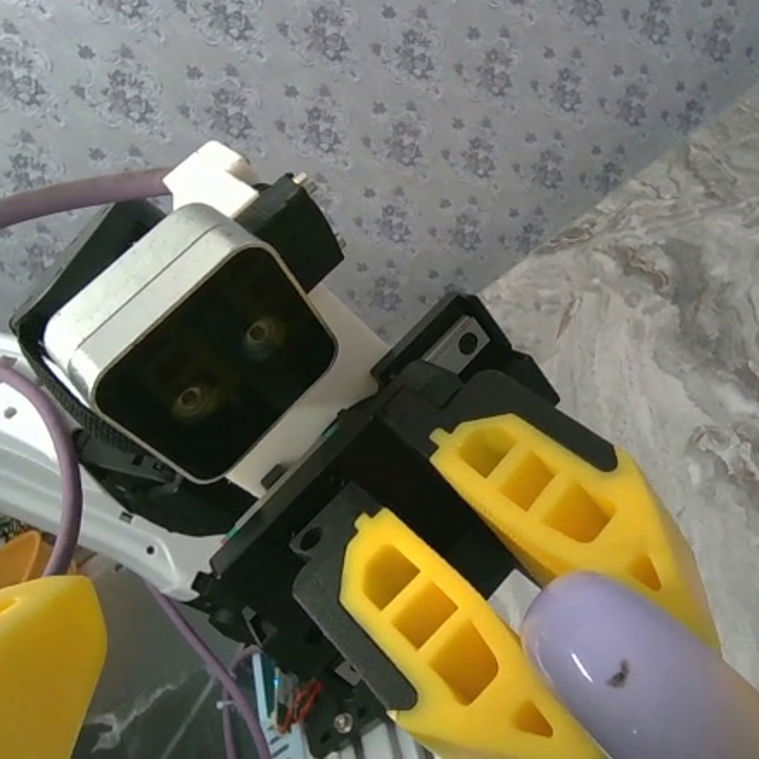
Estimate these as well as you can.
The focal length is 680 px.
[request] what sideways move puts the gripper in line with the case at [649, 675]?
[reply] Right 0.025 m.
